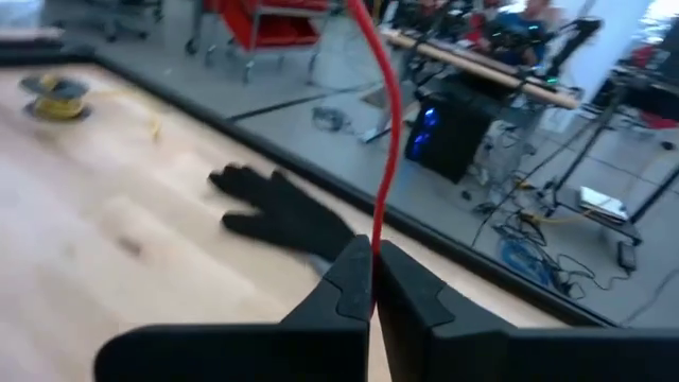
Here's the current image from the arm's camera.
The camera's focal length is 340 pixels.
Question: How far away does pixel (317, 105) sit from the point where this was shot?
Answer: Approximately 9.7 ft.

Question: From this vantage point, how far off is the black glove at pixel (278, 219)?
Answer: Approximately 1.2 ft.

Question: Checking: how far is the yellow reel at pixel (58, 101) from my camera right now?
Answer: Approximately 1.4 ft.

